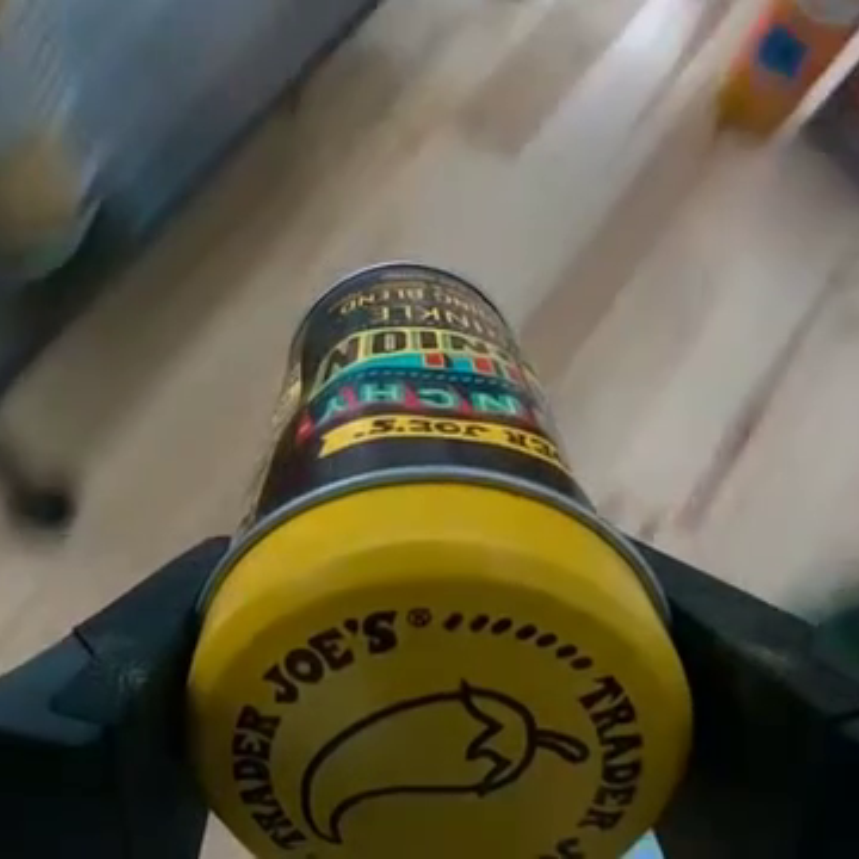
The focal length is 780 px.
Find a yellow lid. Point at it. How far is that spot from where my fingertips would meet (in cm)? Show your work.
Where the fingertips would meet: at (405, 571), depth ~ 11.0 cm
Yellow lid: at (437, 693), depth ~ 6.8 cm
Ahead = object depth - fingertip depth = 6.8 - 11.0 = -4.2 cm
Right of the fingertips ~ -0.1 cm
Down from the fingertips ~ 0.4 cm
Straight-line distance = sqrt(ahead**2 + right**2 + down**2) = sqrt((-4.2)**2 + (-0.1)**2 + 0.4**2) = 4.2 cm
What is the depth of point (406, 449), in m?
0.08
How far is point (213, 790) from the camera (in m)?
0.07
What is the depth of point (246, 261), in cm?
38.1
